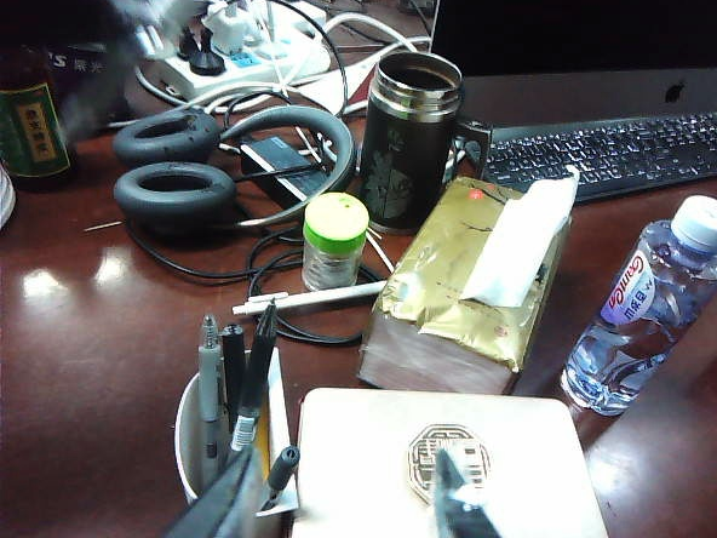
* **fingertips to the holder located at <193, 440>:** 22 cm
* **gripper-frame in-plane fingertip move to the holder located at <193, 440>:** 10 cm left / 15 cm down
